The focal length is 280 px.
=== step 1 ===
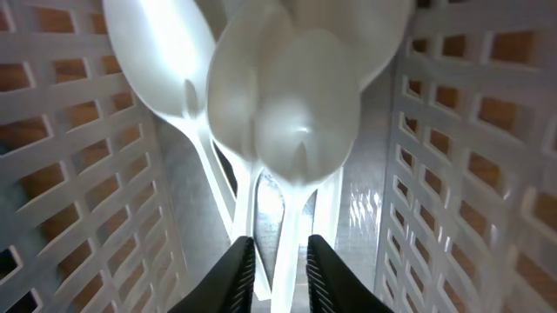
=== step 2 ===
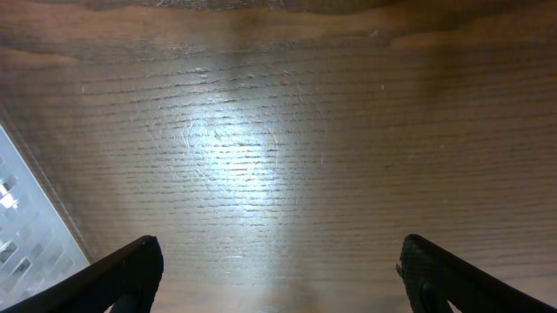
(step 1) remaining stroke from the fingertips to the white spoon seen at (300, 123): 1.9 cm
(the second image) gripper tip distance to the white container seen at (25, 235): 14.6 cm
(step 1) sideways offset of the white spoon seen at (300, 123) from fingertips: 0.8 cm right
